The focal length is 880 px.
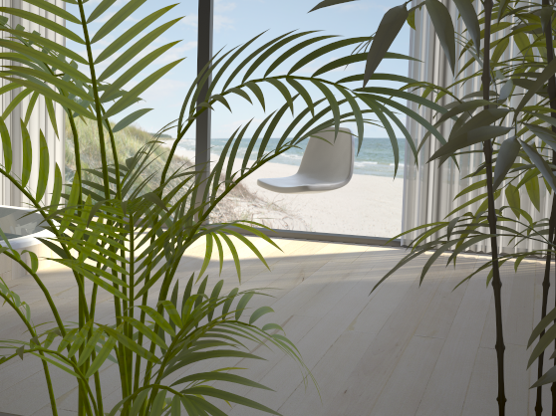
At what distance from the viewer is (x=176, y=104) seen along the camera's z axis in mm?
15137

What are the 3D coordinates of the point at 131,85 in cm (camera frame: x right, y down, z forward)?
(-251, -210, 1487)

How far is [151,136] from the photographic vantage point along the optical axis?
15.1m

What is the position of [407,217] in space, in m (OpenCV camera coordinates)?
(0.70, 0.05, 4.88)

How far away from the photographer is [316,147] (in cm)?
479

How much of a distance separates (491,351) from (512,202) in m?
1.73

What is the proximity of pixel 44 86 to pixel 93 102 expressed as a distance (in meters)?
0.10

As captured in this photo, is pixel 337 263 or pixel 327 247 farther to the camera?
pixel 327 247

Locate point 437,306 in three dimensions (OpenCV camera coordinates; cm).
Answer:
(65, 40, 367)

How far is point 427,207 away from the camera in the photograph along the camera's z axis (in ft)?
15.7

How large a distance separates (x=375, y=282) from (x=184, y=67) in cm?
1153

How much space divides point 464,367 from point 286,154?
12682mm

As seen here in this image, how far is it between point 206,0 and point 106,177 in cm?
405

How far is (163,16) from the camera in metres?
14.9

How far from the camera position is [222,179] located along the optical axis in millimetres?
15461

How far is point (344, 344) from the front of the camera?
121 inches

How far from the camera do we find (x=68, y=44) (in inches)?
566

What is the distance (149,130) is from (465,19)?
1440 centimetres

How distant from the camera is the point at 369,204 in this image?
15.4m

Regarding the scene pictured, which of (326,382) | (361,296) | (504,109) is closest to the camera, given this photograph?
(504,109)

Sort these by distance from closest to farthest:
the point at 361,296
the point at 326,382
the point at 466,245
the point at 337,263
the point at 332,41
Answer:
the point at 466,245 → the point at 326,382 → the point at 361,296 → the point at 337,263 → the point at 332,41

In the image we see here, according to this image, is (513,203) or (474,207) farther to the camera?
(474,207)

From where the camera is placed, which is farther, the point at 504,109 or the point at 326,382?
the point at 326,382
